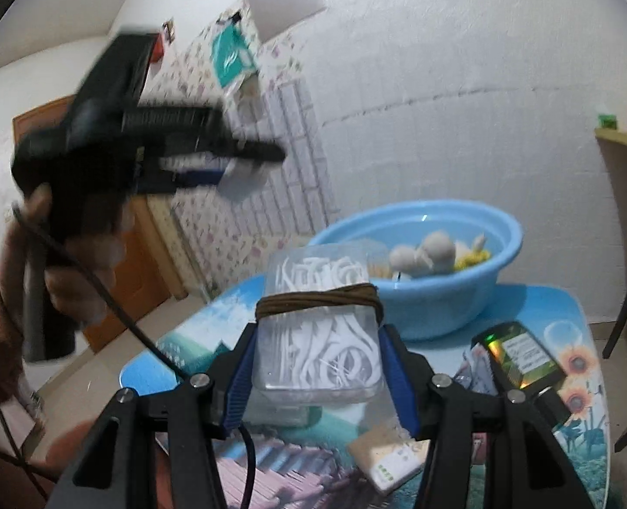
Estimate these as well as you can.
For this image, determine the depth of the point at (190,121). Roughly 10.9cm.
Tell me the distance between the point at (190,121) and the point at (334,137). Roughly 78.7cm.
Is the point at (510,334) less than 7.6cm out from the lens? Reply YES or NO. NO.
